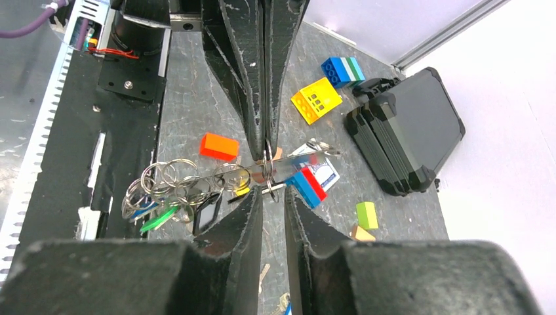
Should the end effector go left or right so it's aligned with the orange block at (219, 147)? left
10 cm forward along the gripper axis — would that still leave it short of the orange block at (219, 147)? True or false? True.
